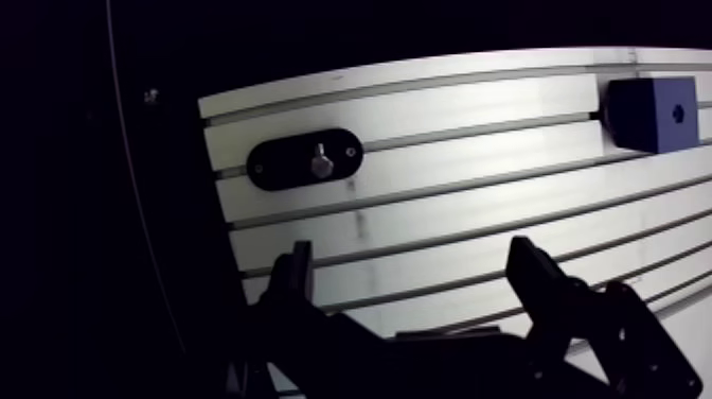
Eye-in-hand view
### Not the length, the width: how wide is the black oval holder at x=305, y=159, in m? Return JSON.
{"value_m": 0.05}

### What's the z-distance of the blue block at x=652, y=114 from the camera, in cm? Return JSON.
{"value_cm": 30}

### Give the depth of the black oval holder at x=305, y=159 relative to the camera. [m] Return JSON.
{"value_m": 0.35}

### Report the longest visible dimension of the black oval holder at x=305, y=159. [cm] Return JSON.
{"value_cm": 10}

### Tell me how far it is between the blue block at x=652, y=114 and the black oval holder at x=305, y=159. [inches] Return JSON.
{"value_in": 13}

